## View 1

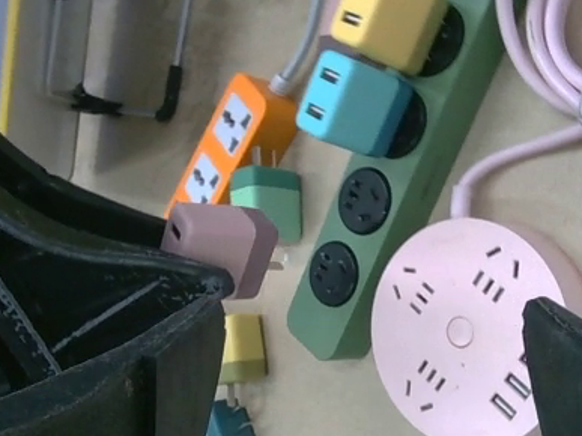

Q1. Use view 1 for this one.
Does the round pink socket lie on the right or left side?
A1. right

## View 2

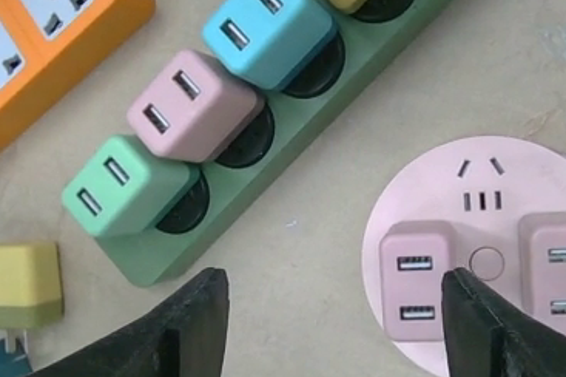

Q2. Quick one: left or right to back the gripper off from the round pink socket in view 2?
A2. left

